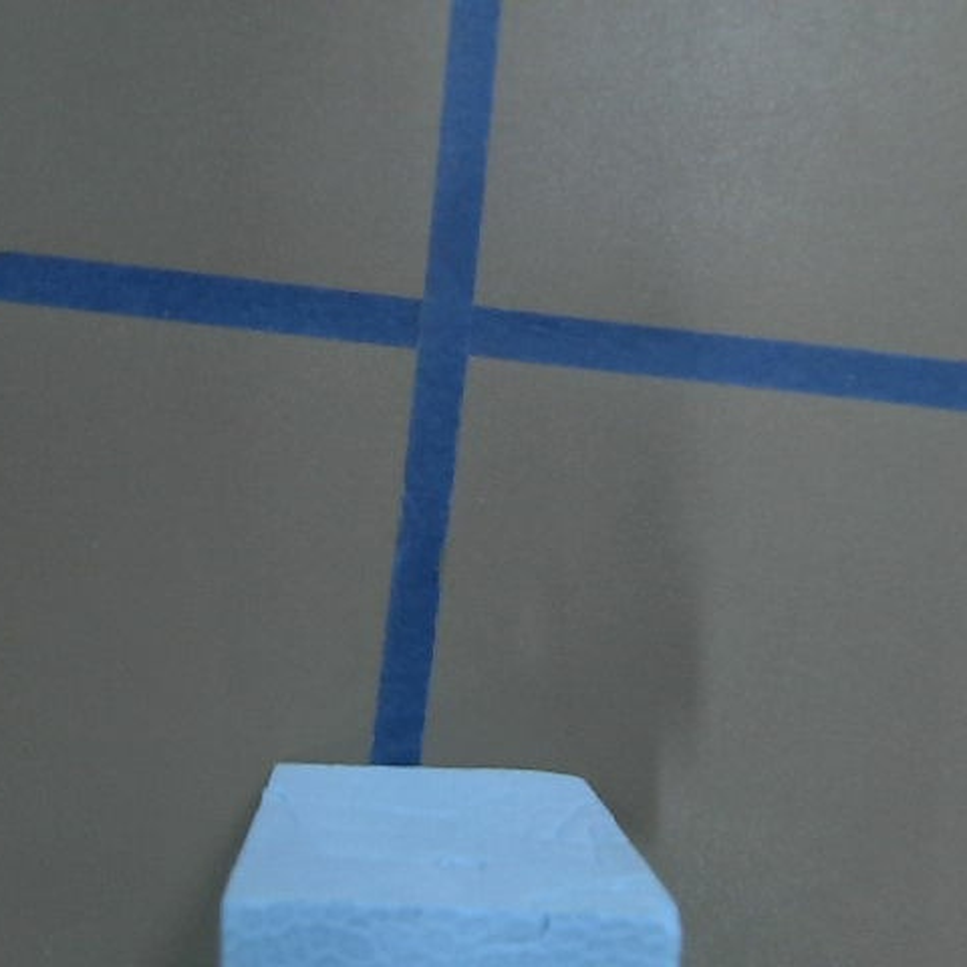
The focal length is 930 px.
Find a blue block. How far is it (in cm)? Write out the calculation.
Pixel: (371, 865)
Edges: (236, 865), (645, 865)
Size in pixels = 645 - 236 = 409 px
Real size ≈ 5.8 cm
Depth = focal length * real size / size in pixels = 930 * 5.8 / 409 = 13.2 cm
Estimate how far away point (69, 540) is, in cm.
18.2
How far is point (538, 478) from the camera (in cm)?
18.4
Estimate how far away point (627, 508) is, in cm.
18.5
